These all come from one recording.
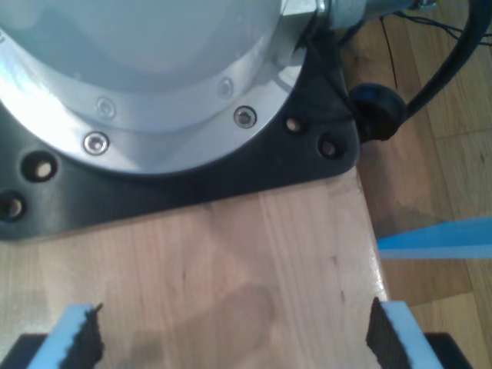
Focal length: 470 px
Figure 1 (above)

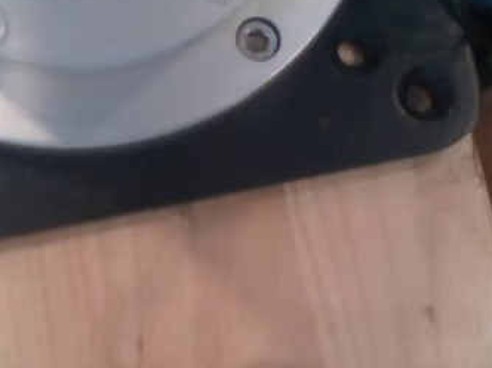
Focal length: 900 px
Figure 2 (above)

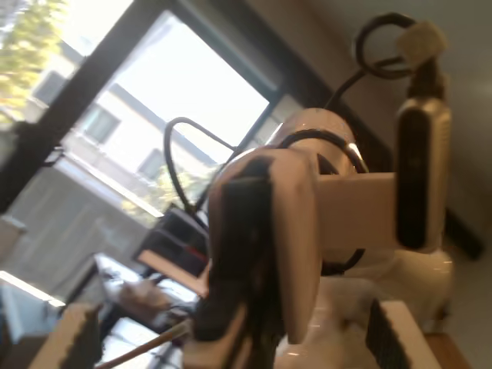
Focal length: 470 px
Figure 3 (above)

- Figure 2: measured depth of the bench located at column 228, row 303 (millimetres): 183
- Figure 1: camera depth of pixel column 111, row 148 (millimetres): 154
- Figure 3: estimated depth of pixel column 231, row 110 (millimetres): 2689
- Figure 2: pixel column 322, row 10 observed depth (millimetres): 170
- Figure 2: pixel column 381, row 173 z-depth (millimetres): 189
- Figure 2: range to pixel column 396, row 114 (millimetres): 186
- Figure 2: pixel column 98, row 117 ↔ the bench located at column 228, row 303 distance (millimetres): 48
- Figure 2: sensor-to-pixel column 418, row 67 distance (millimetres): 187
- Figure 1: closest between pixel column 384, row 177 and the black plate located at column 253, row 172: black plate located at column 253, row 172
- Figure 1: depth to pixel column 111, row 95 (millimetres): 103
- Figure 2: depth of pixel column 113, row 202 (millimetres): 165
